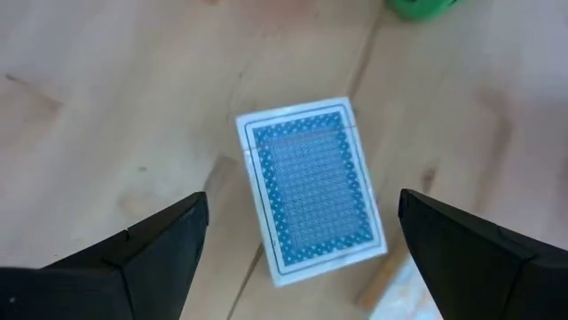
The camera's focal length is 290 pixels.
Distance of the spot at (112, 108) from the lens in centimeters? 16.2 cm
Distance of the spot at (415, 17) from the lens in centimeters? 18.9 cm
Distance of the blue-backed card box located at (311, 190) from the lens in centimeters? 15.4 cm
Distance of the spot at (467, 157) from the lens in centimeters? 19.5 cm
